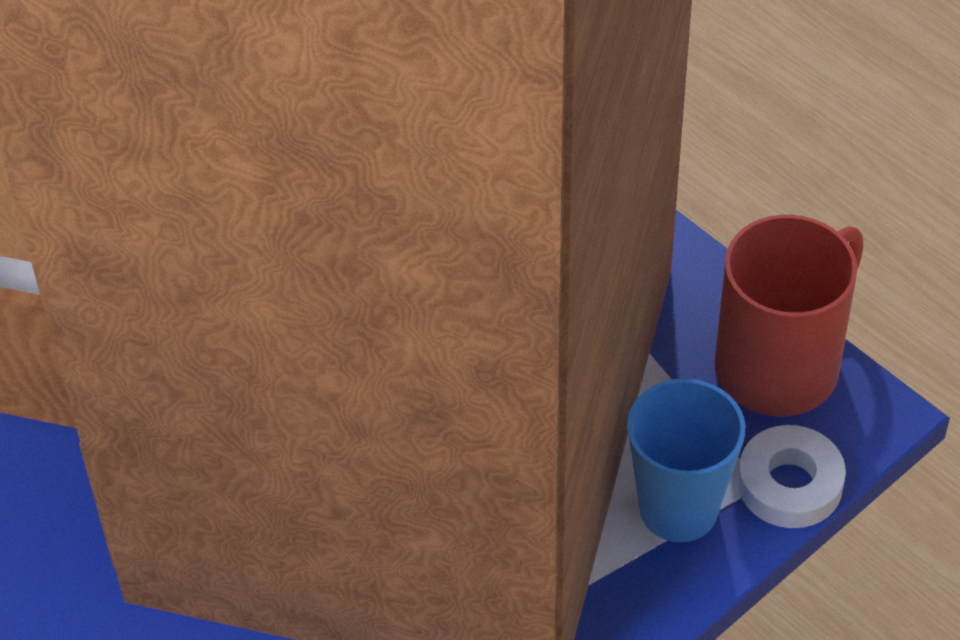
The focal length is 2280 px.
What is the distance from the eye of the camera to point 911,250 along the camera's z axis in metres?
2.428

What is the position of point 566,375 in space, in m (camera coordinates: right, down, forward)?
(0.044, 0.029, 1.175)

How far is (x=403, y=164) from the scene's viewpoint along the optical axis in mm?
1068

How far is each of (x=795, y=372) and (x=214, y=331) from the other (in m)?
0.471

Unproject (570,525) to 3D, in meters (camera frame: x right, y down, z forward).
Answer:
(0.052, 0.119, 1.319)

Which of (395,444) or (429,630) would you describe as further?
(429,630)

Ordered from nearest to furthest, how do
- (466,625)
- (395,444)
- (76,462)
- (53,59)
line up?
(53,59) → (395,444) → (466,625) → (76,462)

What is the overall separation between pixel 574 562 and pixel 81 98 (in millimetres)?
455

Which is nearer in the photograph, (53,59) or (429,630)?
(53,59)

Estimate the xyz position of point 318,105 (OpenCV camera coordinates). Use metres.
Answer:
(-0.074, -0.099, 1.050)

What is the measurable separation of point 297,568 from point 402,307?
293 millimetres

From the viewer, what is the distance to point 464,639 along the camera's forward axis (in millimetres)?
1408

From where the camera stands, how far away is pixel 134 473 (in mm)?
1352

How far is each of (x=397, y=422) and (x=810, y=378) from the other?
40.1 cm

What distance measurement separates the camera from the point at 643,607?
1.476 metres

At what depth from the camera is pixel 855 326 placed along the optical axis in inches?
93.21

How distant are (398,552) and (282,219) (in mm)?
294

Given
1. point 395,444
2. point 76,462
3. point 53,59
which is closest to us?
point 53,59

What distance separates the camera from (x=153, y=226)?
45.48 inches

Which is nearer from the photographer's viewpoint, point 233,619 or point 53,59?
point 53,59

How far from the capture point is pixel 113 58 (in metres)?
1.061

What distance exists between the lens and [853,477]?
153.5 cm

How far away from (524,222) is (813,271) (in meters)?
0.527
